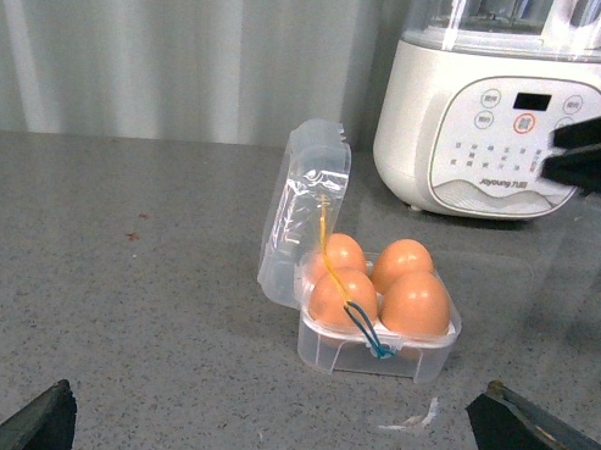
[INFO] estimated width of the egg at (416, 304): 3.9 centimetres
